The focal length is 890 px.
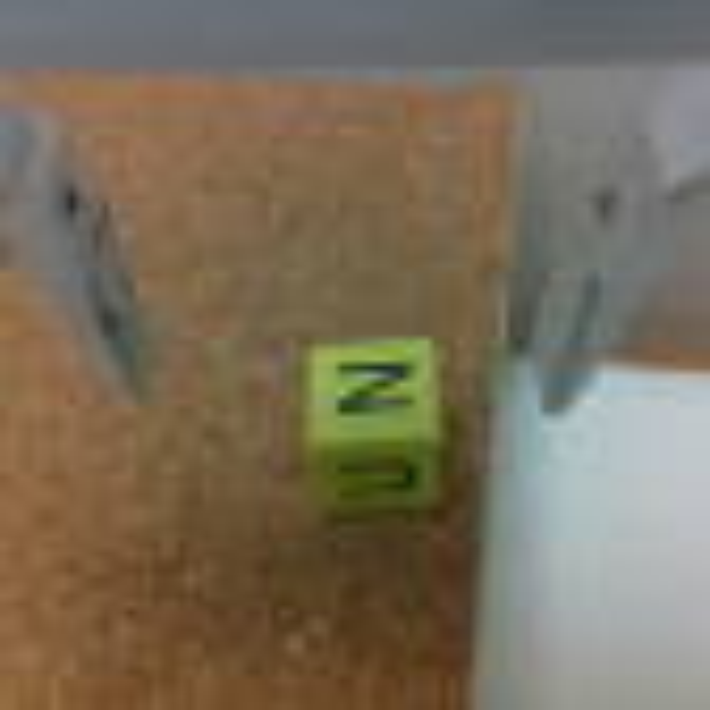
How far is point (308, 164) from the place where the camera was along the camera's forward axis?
363 mm

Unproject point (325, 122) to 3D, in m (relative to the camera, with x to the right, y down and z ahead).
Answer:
(-0.016, -0.100, 0.380)

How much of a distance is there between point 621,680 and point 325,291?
18.1 centimetres

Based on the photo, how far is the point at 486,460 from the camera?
0.268m

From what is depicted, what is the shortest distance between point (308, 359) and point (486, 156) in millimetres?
122

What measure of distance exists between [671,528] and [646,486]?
0.021m

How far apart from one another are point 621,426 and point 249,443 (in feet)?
0.638

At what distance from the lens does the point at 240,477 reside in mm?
271

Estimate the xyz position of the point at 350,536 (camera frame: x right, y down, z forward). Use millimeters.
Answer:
(-4, 52, 255)

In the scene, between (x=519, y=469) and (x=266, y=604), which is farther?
(x=519, y=469)

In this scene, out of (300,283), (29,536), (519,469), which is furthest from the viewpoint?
(519,469)

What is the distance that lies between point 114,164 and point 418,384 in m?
0.197

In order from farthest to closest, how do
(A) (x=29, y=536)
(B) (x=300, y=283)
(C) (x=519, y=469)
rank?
(C) (x=519, y=469)
(B) (x=300, y=283)
(A) (x=29, y=536)

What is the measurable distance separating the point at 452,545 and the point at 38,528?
0.401 ft

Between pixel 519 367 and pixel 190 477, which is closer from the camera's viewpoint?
pixel 190 477

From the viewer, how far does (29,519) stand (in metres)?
0.267

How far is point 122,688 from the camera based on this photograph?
233mm

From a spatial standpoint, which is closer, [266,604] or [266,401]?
[266,604]

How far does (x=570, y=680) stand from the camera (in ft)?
1.097

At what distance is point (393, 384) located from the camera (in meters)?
0.240

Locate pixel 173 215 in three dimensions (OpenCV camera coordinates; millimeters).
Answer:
(-75, -55, 349)

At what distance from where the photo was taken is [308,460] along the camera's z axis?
0.894 ft

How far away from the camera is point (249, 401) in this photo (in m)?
0.289
